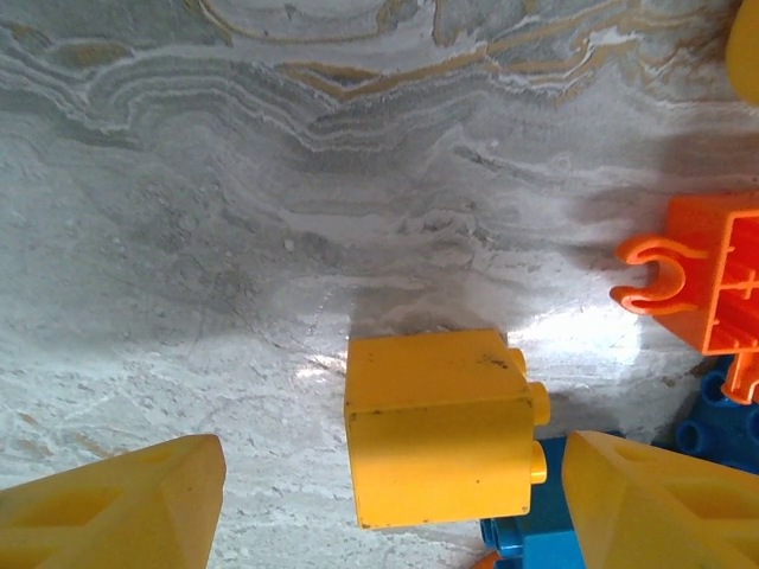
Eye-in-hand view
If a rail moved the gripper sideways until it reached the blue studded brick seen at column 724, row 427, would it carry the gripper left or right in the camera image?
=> right
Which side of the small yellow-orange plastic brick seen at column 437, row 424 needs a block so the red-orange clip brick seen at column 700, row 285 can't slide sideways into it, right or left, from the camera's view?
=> right
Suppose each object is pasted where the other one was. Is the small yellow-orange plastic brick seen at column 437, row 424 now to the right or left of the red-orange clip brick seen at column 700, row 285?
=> right
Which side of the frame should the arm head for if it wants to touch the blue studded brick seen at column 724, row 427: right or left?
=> right
